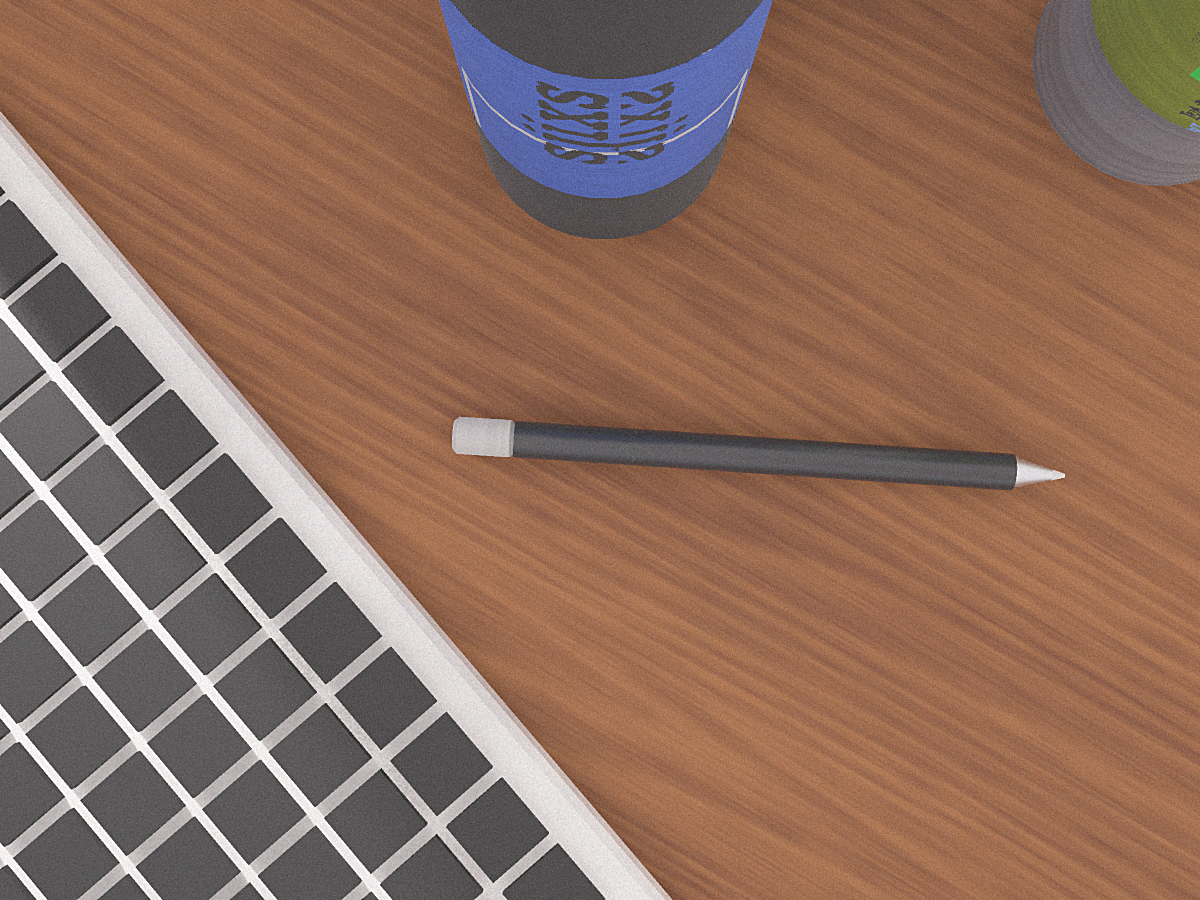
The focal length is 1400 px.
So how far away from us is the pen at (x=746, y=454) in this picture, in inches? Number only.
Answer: 12.7
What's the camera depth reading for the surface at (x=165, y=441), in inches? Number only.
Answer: 12.3
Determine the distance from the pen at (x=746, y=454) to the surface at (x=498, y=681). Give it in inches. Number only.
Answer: 3.1
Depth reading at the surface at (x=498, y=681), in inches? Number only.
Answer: 12.9
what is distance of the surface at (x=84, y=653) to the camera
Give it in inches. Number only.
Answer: 12.2
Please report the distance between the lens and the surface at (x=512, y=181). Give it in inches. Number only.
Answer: 12.3
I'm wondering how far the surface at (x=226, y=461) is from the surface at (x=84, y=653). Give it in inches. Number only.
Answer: 2.1
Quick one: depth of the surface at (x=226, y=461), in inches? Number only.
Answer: 12.3
